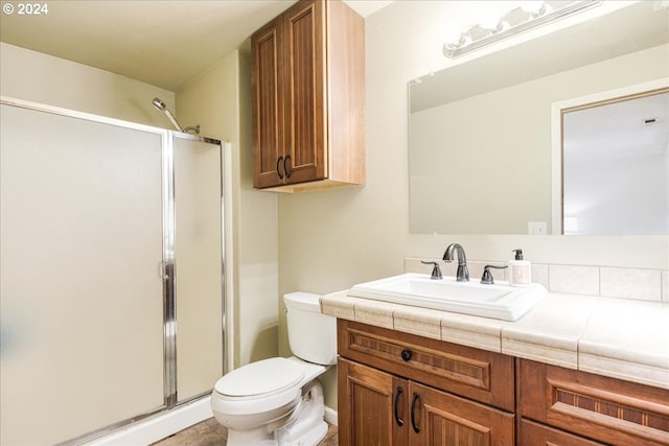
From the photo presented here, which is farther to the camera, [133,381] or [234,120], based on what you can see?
[234,120]

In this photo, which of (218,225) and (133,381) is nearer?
(133,381)

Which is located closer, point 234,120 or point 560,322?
point 560,322

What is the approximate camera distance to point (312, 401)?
6.04 ft

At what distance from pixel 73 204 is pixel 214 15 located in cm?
124

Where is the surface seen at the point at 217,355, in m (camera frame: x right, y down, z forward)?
(-0.76, 0.86, 2.12)

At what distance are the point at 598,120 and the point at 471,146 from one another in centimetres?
43

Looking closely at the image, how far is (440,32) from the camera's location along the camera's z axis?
4.91 ft

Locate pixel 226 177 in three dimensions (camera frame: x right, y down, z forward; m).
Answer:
(-0.73, -0.31, 2.20)

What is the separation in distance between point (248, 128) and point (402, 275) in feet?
4.69

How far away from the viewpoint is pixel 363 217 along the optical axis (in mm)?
1792

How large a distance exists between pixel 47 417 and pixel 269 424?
1057 millimetres

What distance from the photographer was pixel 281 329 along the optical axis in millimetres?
2299

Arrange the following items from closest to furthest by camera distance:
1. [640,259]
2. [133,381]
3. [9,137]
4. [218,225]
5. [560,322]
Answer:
[560,322] → [640,259] → [9,137] → [133,381] → [218,225]

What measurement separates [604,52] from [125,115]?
2.94 metres

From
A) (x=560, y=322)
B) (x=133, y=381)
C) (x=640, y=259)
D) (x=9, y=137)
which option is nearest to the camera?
(x=560, y=322)

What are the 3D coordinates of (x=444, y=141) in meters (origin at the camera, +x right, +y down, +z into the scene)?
(0.51, -0.38, 1.50)

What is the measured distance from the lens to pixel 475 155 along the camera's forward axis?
4.66 feet

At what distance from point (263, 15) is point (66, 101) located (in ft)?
5.19

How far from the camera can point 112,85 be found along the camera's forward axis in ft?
8.11

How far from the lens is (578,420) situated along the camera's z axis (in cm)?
72

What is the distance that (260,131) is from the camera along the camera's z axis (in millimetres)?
1903

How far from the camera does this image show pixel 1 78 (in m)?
2.03
